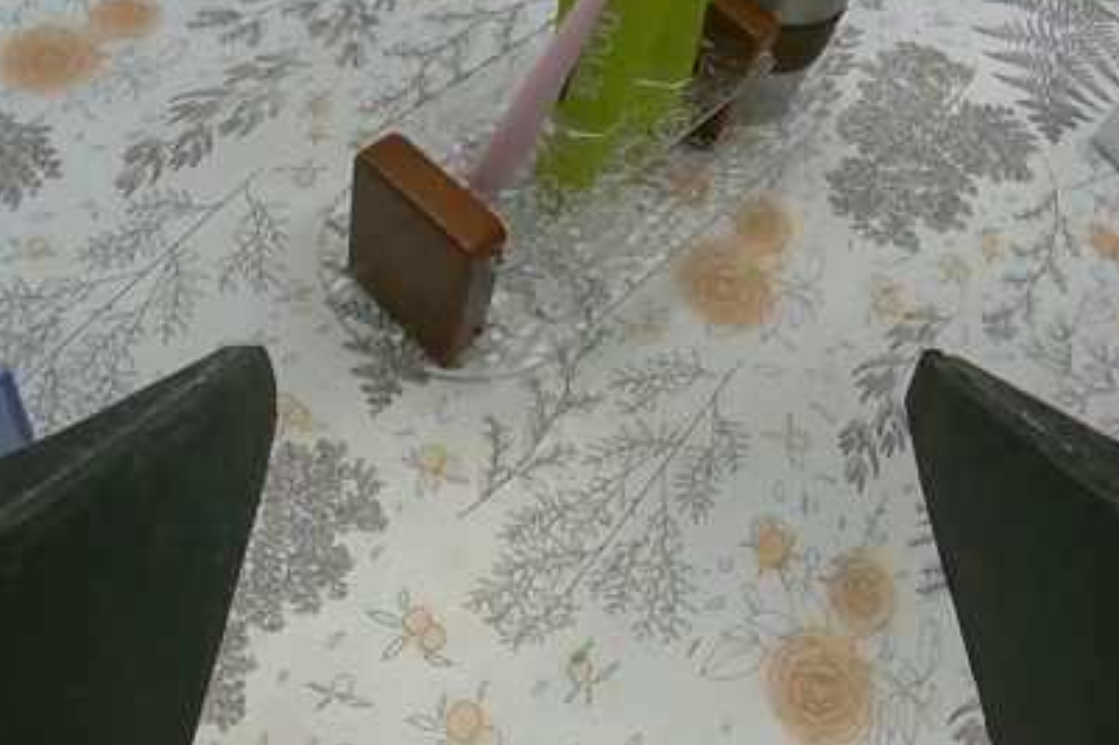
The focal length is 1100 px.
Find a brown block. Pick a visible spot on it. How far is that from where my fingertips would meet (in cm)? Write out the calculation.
Where the fingertips would meet: pixel (593, 377), depth ≈ 14.9 cm
Brown block: pixel (422, 246), depth ≈ 38.7 cm
Forward = object depth - fingertip depth = 38.7 - 14.9 = 23.8 cm
Right of the fingertips ≈ -6.2 cm
Down from the fingertips ≈ -1.7 cm
Straight-line distance = √(forward² + right² + down²) = √(23.8² + (-6.2)² + (-1.7)²) = 24.7 cm
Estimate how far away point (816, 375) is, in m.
0.47
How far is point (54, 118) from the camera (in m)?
0.46
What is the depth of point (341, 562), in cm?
38.1
